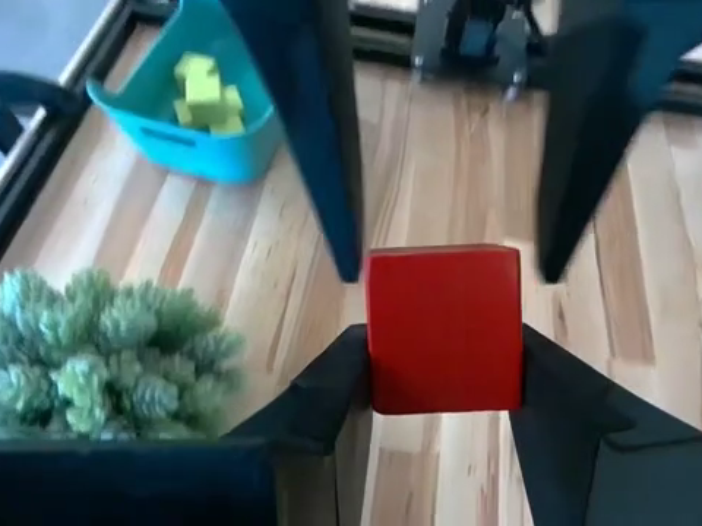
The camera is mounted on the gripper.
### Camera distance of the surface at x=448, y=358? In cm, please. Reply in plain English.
That's 8.9 cm.

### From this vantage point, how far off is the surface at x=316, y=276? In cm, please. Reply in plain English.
Approximately 40.5 cm.

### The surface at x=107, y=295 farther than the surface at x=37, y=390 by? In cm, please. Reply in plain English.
That's about 4.6 cm.

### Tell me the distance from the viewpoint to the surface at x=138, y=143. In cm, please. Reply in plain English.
That's 42.1 cm.

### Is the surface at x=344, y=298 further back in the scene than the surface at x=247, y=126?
No.

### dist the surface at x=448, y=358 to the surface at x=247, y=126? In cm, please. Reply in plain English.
My estimate is 43.4 cm.

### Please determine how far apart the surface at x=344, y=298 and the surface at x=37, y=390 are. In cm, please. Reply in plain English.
Looks like 21.9 cm.

